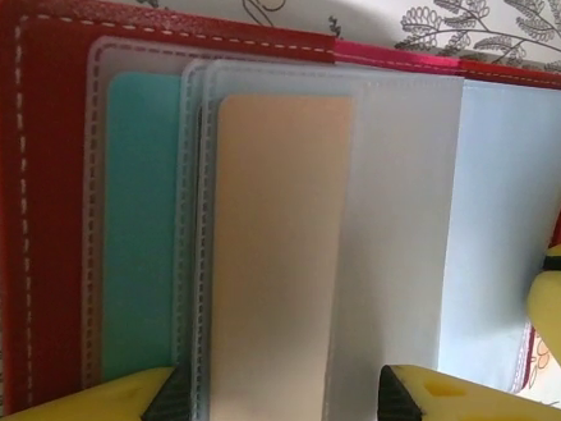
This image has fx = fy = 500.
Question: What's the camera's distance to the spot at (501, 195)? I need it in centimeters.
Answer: 13.3 centimeters

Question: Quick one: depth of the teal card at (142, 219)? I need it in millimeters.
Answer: 80 millimeters

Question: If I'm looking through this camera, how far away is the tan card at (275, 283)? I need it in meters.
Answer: 0.095 meters

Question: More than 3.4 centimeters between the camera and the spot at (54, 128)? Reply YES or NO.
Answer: YES

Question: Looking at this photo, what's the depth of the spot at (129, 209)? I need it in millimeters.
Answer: 79 millimeters

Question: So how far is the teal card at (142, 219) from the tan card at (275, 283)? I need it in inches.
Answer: 1.1 inches

